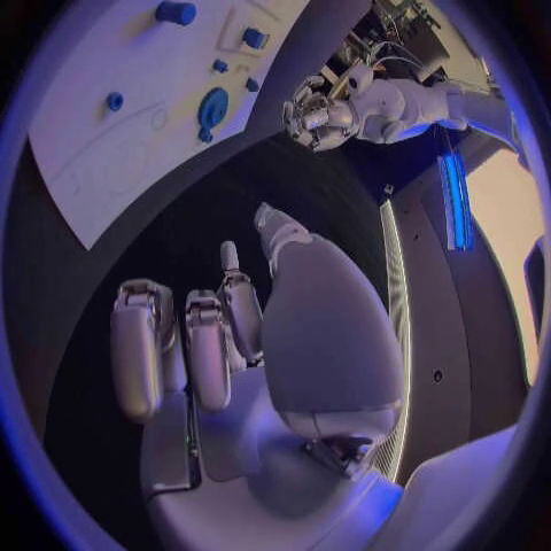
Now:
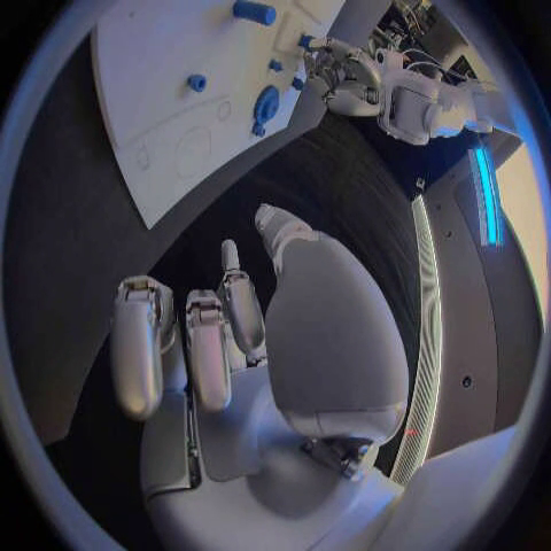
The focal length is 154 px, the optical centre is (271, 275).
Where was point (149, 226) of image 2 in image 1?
[88, 247]
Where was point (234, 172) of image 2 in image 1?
[182, 181]
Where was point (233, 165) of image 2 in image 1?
[180, 174]
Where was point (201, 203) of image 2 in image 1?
[145, 216]
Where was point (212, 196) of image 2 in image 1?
[158, 208]
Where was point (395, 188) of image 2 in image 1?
[362, 193]
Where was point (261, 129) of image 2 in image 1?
[208, 134]
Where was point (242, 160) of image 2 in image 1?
[190, 167]
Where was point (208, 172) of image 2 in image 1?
[148, 185]
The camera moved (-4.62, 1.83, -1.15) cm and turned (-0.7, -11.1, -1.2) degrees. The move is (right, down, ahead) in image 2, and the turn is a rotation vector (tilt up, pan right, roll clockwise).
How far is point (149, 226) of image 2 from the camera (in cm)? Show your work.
In image 1: (88, 247)
Lens distortion: too large to triangulate
Depth ≈ 17.0 cm
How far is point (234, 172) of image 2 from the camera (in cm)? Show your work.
In image 1: (182, 181)
Lens distortion: too large to triangulate
Depth ≈ 31.0 cm
